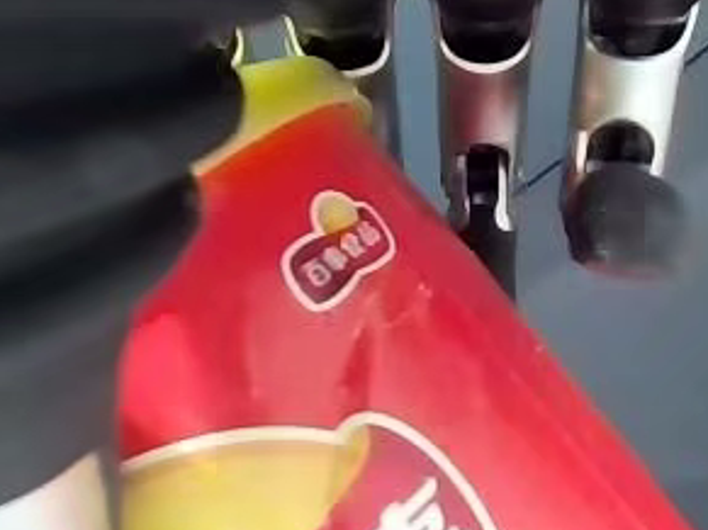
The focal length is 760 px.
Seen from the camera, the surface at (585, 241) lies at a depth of 12.1 centimeters.
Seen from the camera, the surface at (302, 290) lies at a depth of 8.3 centimeters.
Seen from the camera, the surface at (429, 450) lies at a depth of 8.1 centimeters.
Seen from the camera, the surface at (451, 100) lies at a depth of 13.6 centimeters.
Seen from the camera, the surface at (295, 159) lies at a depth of 8.7 centimeters.
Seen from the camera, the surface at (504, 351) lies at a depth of 8.7 centimeters.
